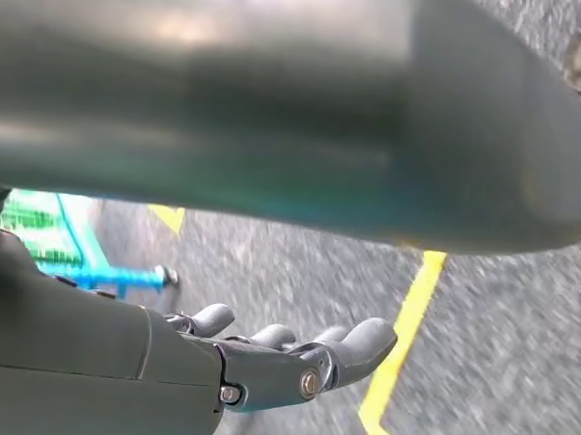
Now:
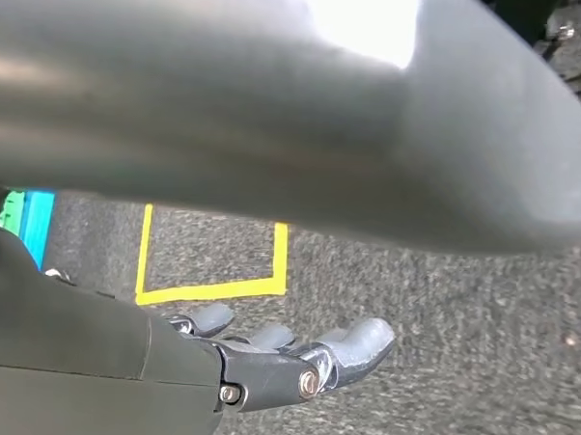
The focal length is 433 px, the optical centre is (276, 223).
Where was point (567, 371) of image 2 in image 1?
out of view
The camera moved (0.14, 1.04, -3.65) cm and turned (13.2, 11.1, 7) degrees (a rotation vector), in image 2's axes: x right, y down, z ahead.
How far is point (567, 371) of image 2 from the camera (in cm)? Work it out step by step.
Match in image 1: out of view, so can't triangulate
Depth ≈ 49.8 cm
